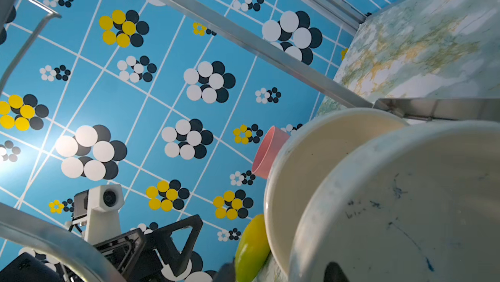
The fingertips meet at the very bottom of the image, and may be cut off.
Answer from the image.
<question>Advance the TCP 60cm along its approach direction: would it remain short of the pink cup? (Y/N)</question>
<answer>N</answer>
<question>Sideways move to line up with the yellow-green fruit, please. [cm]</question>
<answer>left: 3.3cm</answer>
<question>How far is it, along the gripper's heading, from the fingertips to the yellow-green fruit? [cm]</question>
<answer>around 25.6cm</answer>
